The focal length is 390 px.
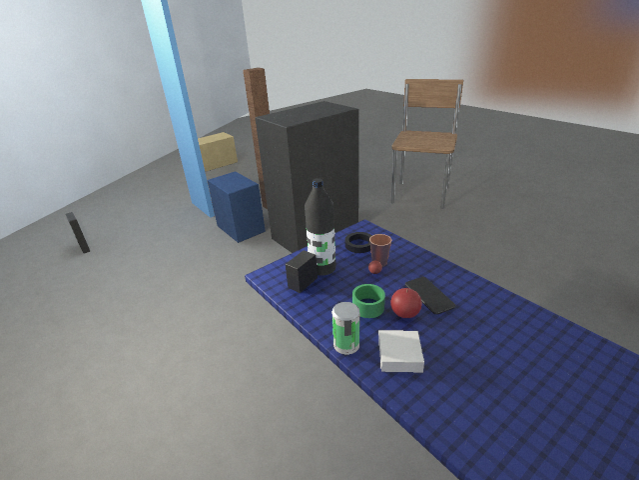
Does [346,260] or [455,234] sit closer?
[346,260]

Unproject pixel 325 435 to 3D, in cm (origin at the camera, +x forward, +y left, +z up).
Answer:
(146.4, -2.4, -73.7)

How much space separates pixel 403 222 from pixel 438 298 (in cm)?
172.9

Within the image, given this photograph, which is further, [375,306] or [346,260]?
[346,260]

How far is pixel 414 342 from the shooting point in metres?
0.944

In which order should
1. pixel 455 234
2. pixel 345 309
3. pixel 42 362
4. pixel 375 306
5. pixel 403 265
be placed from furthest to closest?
1. pixel 455 234
2. pixel 42 362
3. pixel 403 265
4. pixel 375 306
5. pixel 345 309

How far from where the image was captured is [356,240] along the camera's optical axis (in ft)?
4.662

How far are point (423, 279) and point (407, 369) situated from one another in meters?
0.357

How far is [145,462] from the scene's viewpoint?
1413mm

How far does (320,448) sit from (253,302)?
0.909 m

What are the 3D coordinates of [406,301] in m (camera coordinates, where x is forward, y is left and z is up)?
(1.024, -0.231, -0.162)

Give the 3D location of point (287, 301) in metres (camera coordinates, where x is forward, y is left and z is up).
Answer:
(1.153, 0.096, -0.182)

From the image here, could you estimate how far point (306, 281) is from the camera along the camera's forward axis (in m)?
1.189

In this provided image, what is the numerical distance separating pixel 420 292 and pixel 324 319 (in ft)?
0.977

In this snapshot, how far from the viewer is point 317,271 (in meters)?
1.226

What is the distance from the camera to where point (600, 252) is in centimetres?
236.2

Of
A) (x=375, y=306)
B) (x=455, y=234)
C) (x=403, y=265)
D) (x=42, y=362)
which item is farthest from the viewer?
(x=455, y=234)

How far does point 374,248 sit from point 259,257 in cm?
140.1

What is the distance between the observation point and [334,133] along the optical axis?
2262 millimetres

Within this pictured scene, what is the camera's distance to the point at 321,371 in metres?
1.717

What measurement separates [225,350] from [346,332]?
3.625 ft

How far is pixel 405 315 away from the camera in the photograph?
1.033 m

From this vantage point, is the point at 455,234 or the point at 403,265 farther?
the point at 455,234
